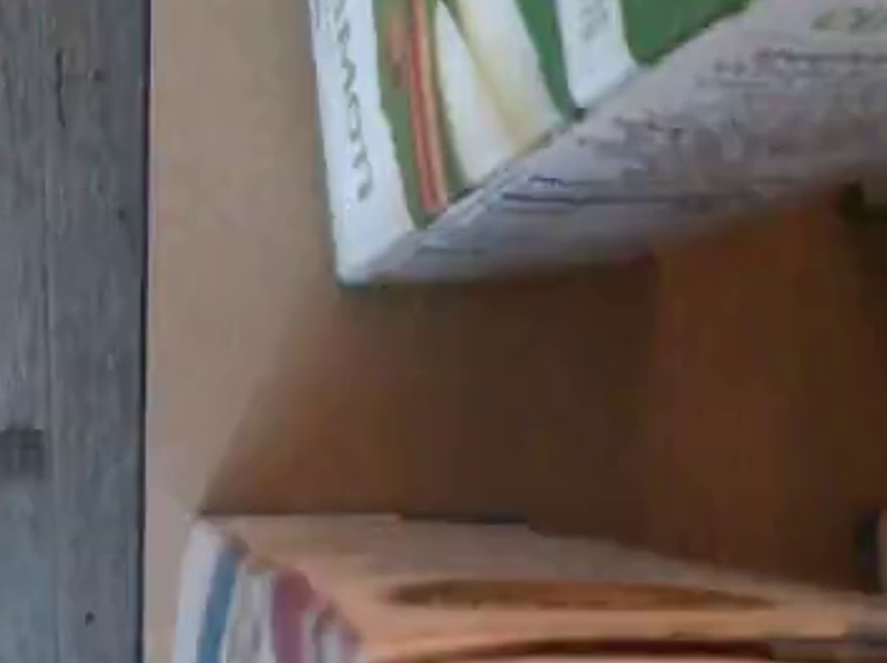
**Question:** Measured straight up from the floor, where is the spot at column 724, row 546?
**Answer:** Its height is 3.2 inches.

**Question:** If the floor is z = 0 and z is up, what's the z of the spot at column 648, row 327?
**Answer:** Its height is 3.2 inches.

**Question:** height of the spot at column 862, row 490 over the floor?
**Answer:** It's 3.2 inches up.

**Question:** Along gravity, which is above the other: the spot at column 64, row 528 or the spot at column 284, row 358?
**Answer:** The spot at column 284, row 358 is higher.

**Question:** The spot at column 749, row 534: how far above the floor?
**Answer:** It's 3.2 inches up.

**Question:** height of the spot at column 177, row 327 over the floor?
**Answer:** It's 3.1 inches up.

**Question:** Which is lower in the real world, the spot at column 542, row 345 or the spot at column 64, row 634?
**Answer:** The spot at column 64, row 634 is lower.

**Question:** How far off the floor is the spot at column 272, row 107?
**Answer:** Its height is 3.2 inches.

